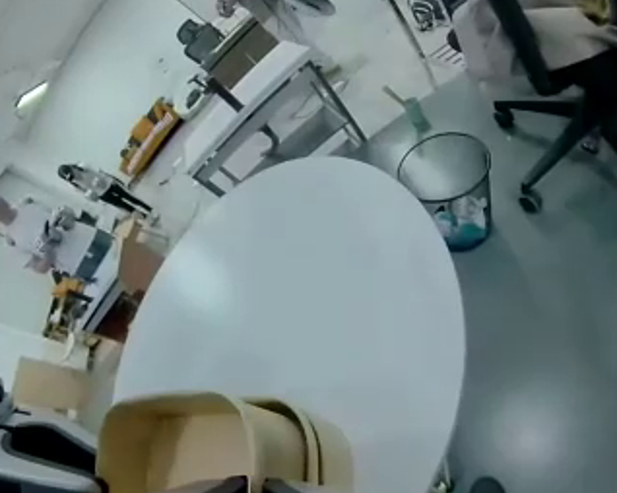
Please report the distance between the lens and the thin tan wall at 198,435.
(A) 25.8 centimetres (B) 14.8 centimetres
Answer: (B)
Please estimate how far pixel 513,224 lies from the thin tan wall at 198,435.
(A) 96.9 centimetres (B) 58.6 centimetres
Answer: (A)
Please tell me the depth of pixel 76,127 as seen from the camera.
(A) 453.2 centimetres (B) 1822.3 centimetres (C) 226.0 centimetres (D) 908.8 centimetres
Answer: (A)
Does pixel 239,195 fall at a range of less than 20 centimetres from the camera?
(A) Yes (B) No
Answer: (B)
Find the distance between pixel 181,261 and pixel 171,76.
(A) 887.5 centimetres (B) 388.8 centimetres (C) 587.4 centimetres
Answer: (C)
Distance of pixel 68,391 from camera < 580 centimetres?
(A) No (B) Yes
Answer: (B)
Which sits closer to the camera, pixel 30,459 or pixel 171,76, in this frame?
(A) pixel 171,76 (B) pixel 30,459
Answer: (B)
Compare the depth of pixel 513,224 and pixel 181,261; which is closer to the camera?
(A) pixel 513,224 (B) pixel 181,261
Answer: (B)
